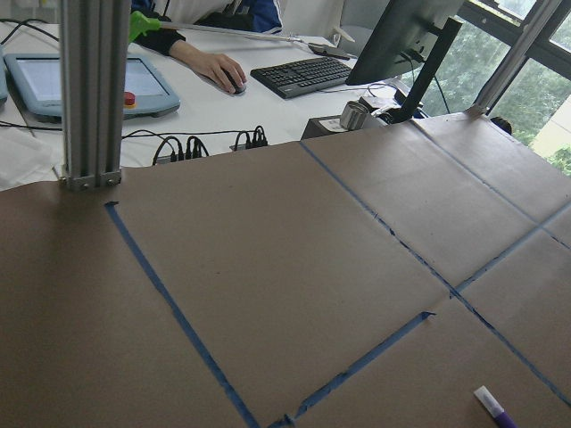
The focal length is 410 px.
Prompt: Using depth, how far is the surface at (476, 138) from the surface at (328, 324)? Answer in mm. Number only.
Response: 874

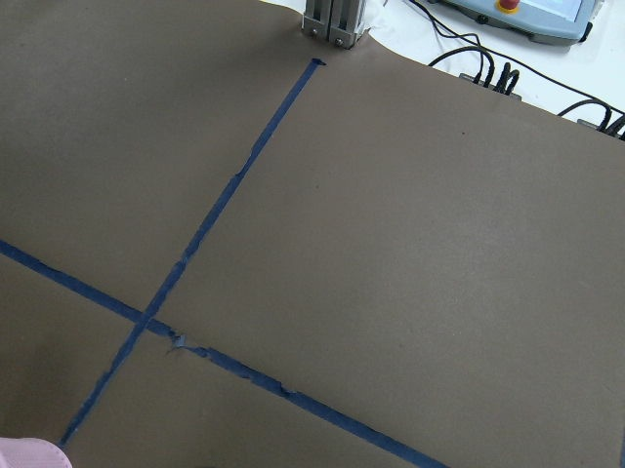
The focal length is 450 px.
Prompt: Using depth, how far is the surface at (181, 293) from the surface at (242, 28)? Answer in mm. Number only.
Response: 334

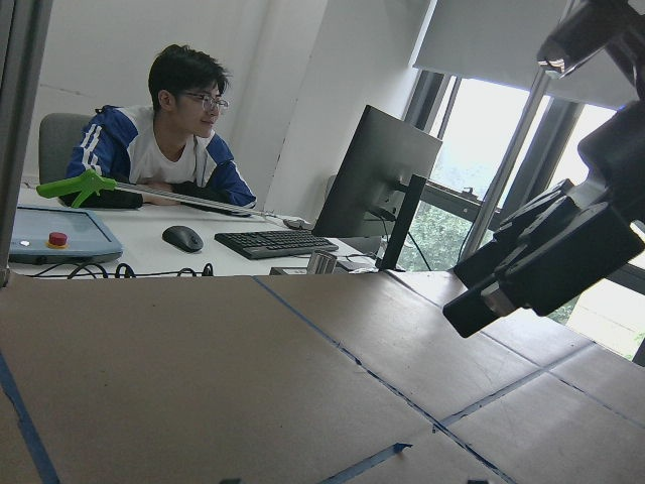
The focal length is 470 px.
Prompt: Using depth, how far is the surface at (186, 98) from the surface at (584, 354)? Answer in mm. Number only.
Response: 1201

